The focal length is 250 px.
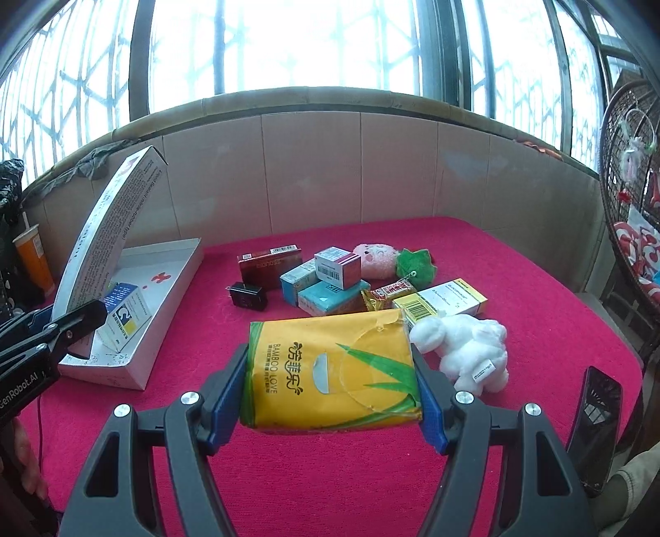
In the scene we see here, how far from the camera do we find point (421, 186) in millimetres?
538

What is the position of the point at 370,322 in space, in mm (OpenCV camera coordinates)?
(19, 18, 107)

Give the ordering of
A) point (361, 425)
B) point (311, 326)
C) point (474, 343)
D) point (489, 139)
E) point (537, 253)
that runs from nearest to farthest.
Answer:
point (361, 425) < point (311, 326) < point (474, 343) < point (489, 139) < point (537, 253)

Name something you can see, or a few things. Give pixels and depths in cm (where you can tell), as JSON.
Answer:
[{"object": "green plush", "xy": [417, 266], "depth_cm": 30.7}, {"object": "pink plush", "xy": [378, 257], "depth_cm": 33.6}, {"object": "white plush", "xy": [466, 351], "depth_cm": 18.5}, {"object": "yellow tissue pack", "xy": [330, 371], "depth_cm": 9.3}, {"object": "orange cup", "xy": [35, 256]}, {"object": "red cloth", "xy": [288, 474], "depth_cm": 14.7}]

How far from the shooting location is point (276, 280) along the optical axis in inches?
13.36

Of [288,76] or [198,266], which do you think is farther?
[288,76]

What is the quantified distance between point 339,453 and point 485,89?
103.7 cm

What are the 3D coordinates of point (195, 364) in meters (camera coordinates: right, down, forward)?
(-0.139, 0.089, 0.235)

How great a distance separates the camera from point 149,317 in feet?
0.95

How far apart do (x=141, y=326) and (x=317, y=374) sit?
30.7 cm

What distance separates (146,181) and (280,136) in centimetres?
32.6

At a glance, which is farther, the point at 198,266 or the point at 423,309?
the point at 198,266

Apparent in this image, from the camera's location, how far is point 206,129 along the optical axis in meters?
0.37

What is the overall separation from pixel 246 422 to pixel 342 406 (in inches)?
1.52

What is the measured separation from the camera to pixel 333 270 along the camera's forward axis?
0.957 ft

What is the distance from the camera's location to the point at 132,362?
18.6cm

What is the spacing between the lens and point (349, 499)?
0.423 ft

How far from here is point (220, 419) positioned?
6.9cm
